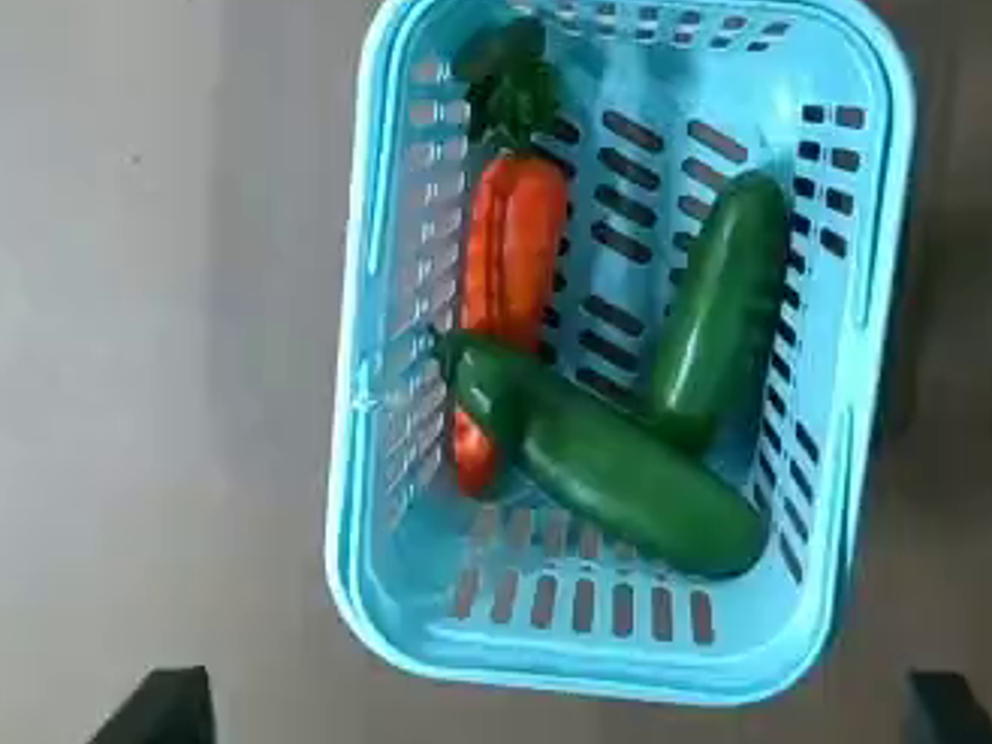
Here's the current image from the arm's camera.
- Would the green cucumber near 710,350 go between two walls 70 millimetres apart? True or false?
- true
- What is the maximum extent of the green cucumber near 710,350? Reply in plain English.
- around 132 millimetres
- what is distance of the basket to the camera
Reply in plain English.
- The depth is 562 millimetres.
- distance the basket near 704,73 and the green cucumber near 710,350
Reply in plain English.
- About 134 millimetres, straight-line.
